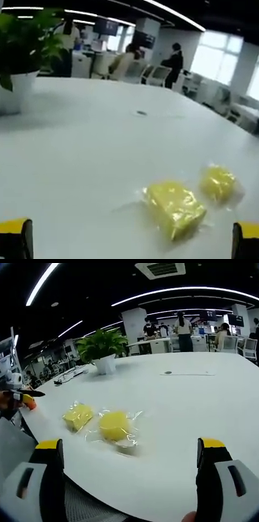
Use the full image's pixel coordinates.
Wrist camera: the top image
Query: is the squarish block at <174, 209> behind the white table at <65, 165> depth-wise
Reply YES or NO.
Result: NO
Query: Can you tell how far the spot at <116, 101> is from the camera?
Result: 76.1 cm
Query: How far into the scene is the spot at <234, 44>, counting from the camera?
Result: 388.3 cm
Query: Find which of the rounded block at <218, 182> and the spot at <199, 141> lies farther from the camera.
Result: the spot at <199, 141>
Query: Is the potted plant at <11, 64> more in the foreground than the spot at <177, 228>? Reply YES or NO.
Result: NO
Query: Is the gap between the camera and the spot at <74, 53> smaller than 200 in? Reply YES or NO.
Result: YES
